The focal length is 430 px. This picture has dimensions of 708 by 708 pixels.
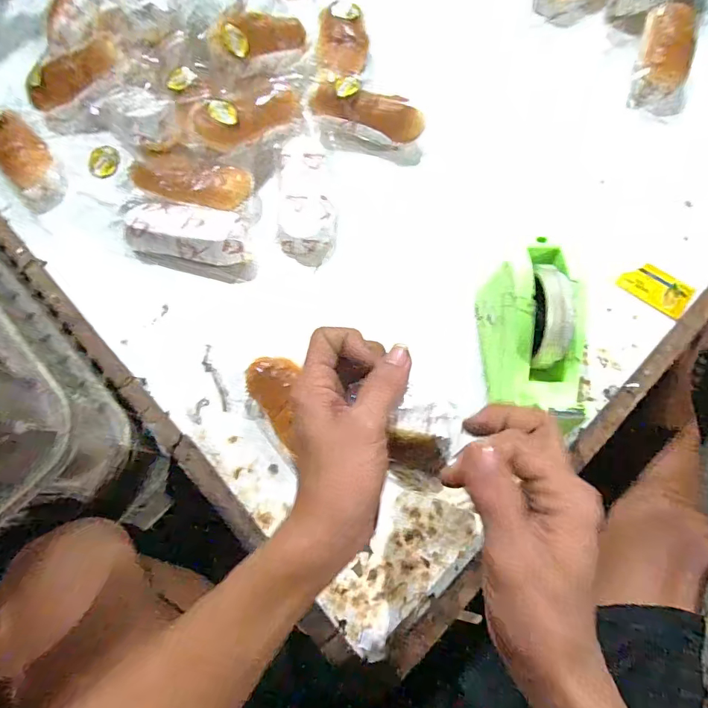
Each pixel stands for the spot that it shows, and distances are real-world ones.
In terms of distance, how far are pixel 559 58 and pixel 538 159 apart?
186 millimetres

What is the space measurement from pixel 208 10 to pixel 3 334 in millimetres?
480

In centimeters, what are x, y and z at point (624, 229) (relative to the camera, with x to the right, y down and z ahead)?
(32.8, -15.0, 51.5)

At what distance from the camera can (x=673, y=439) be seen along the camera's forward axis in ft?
1.886

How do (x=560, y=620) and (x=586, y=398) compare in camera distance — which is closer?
(x=560, y=620)

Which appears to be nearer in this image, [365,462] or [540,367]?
[365,462]

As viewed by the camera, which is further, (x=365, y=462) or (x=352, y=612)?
(x=352, y=612)

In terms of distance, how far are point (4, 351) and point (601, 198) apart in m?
0.638

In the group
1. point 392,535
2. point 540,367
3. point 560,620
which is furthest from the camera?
point 392,535

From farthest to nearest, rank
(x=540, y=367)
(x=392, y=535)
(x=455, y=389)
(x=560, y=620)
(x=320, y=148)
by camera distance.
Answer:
(x=320, y=148), (x=455, y=389), (x=392, y=535), (x=540, y=367), (x=560, y=620)

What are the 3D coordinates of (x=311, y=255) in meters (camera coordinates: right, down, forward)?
(-0.050, -0.116, 0.505)

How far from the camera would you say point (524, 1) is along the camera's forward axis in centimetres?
62.2

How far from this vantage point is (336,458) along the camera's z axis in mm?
214

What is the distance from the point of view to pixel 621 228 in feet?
1.694

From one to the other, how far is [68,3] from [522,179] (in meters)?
0.656

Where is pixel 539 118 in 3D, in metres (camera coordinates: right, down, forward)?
(0.252, -0.320, 0.578)

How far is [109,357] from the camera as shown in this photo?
46.1 cm

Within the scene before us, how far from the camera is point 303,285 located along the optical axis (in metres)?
0.506

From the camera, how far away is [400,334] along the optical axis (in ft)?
1.617

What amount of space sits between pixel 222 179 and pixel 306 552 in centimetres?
43.2

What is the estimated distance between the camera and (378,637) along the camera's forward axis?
38.2cm

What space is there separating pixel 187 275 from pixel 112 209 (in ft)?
0.455

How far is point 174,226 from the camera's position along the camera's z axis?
1.558 feet
